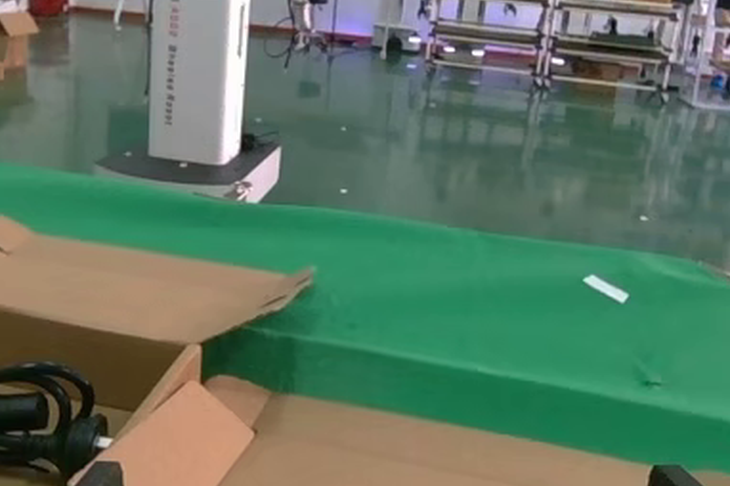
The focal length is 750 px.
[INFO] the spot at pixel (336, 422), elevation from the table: 0.0 centimetres.
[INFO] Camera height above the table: 27.7 centimetres.
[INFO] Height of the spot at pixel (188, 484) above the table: 2.9 centimetres.
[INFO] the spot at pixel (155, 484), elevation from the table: 4.1 centimetres.
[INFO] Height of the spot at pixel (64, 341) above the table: 3.5 centimetres.
